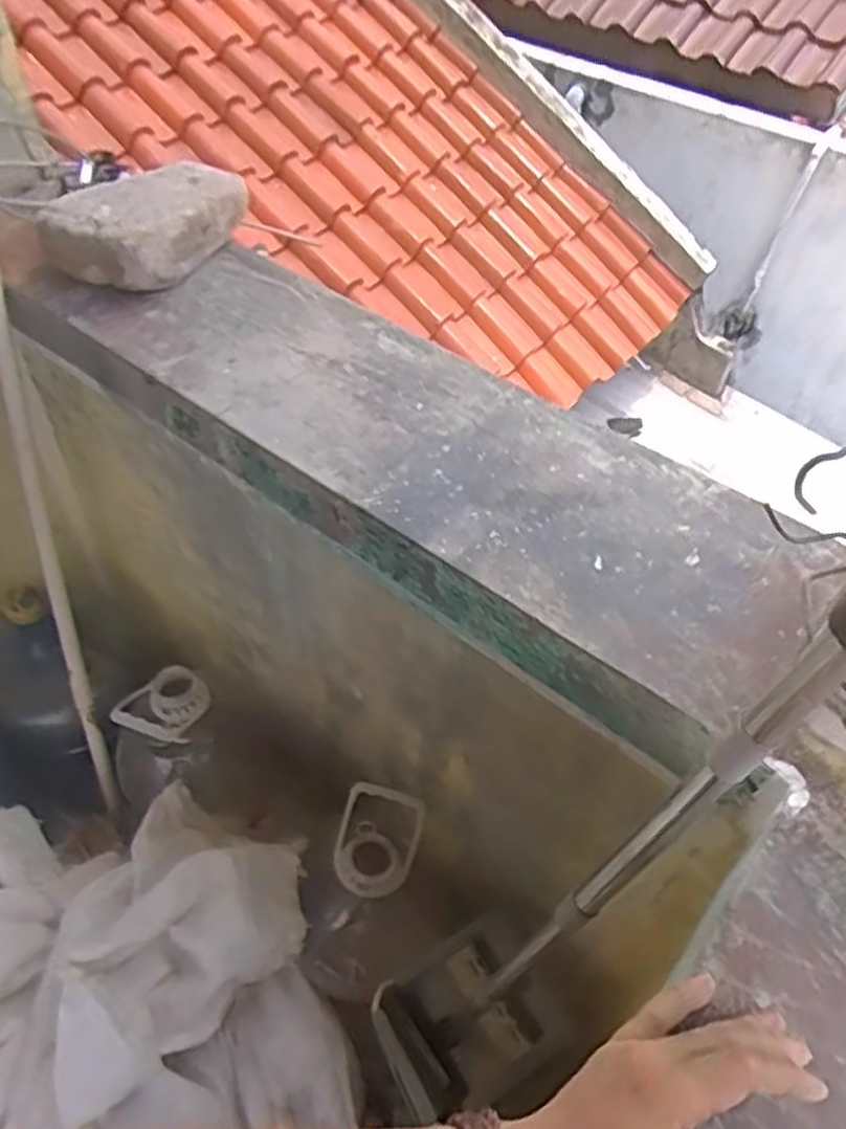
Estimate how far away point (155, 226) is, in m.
0.833
